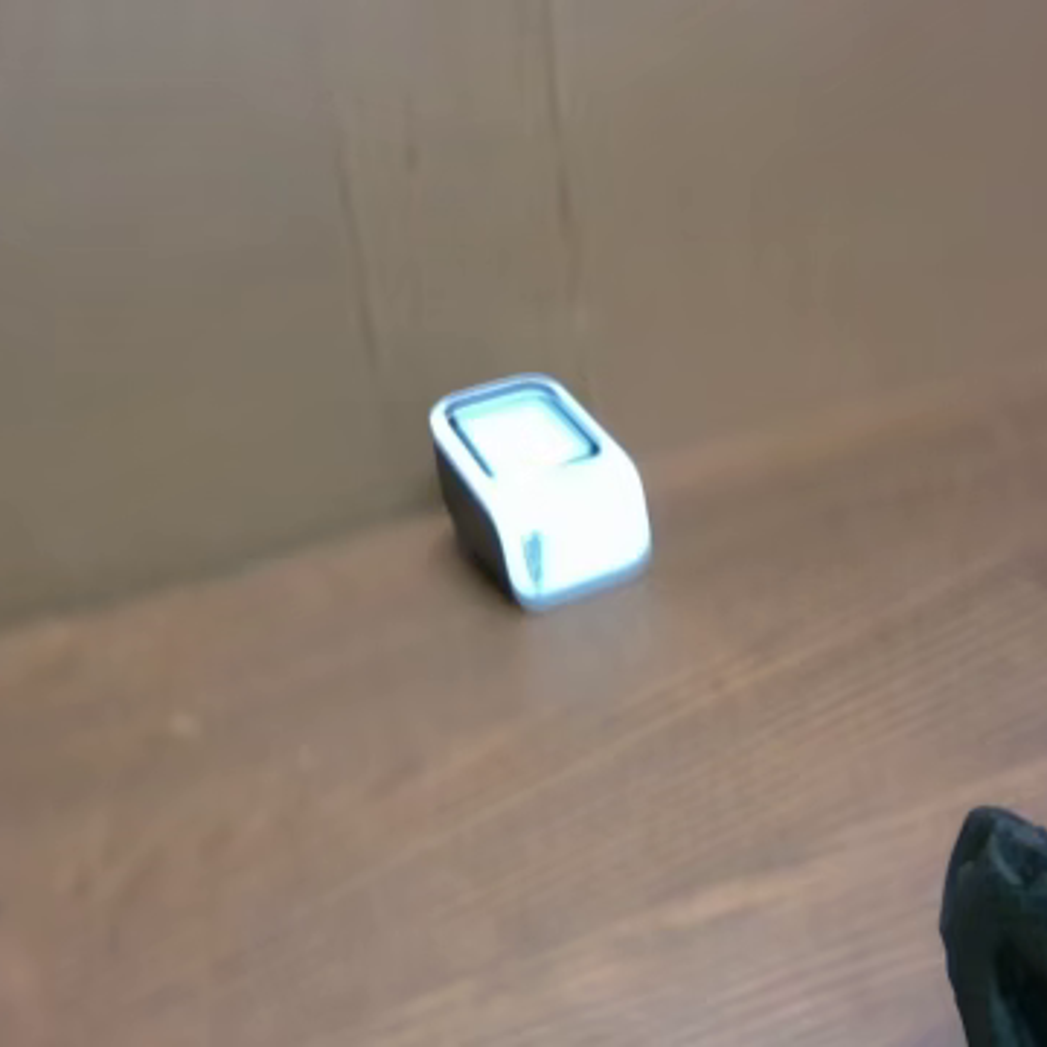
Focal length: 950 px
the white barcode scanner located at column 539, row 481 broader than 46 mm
yes
